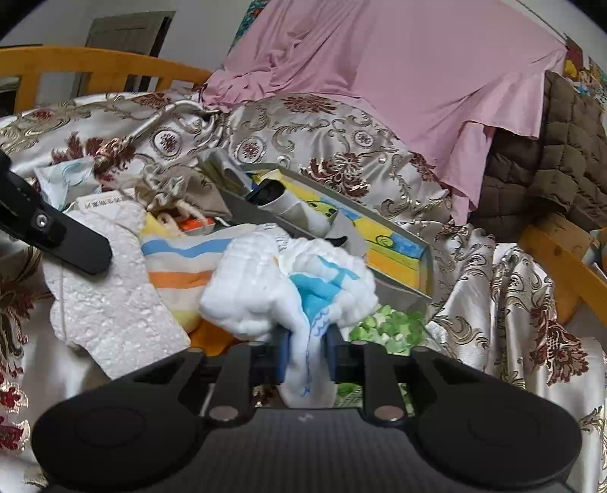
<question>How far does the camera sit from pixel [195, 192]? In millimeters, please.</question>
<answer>239 millimeters</answer>
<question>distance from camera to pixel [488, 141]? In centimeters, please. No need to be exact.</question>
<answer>65 centimeters</answer>
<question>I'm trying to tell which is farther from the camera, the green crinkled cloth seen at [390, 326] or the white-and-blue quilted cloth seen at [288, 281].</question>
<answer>the green crinkled cloth</answer>
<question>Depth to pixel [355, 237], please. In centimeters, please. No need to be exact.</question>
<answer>33 centimeters</answer>
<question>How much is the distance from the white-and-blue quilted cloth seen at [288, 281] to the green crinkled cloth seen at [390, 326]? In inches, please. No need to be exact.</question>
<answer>4 inches</answer>
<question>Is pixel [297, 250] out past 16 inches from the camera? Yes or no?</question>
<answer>no</answer>
